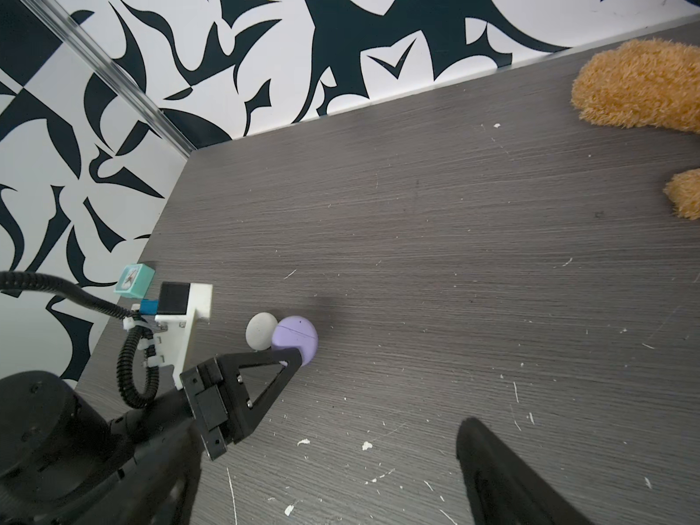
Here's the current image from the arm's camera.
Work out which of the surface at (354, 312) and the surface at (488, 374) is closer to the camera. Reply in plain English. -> The surface at (488, 374), I think.
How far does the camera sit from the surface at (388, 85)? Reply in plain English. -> The depth is 56.5 cm.
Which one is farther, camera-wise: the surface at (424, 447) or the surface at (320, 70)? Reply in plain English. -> The surface at (320, 70) is farther.
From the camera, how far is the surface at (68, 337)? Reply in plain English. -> Somewhere near 57.2 cm.
